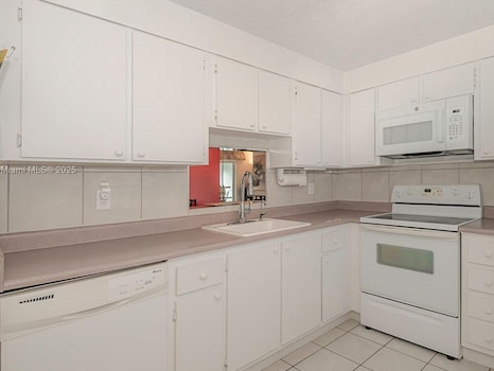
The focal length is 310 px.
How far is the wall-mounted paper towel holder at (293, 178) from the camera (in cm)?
297.5
